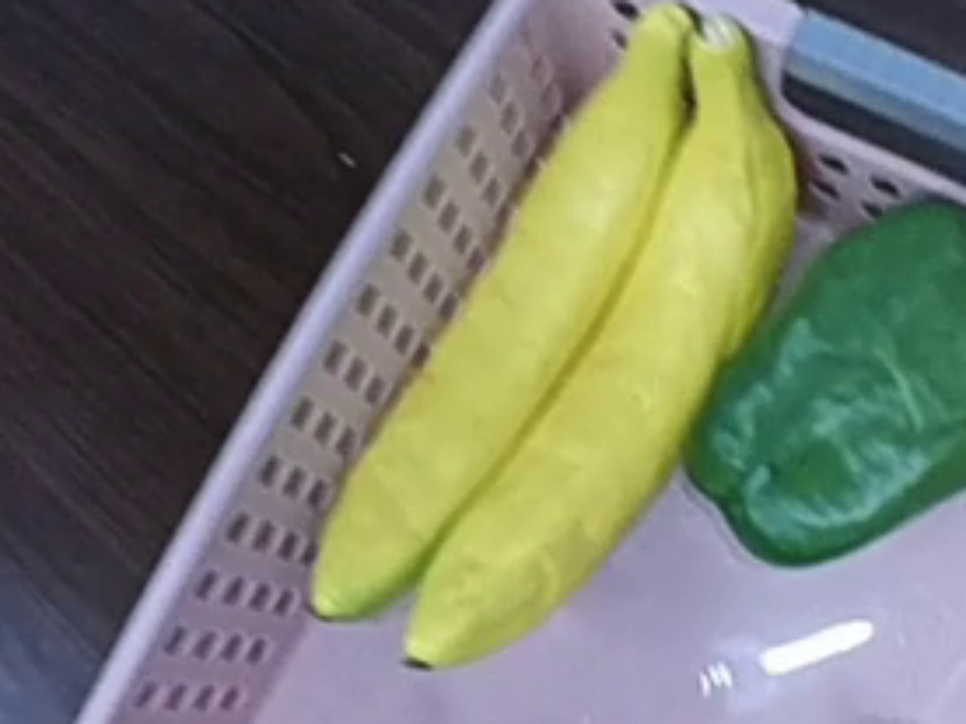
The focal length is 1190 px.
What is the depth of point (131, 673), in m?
0.223
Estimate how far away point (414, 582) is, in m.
0.269
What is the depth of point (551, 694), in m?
0.295
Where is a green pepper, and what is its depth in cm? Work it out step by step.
Position in the image: (897, 375)
Edges: (798, 287), (919, 507)
Size in pixels = sqrt((919 - 798)^2 + (507 - 287)^2) = 251 px
True size: about 5.7 cm
Distance = focal length * true size / size in pixels = 1190 * 5.7 / 251 = 27.0 cm
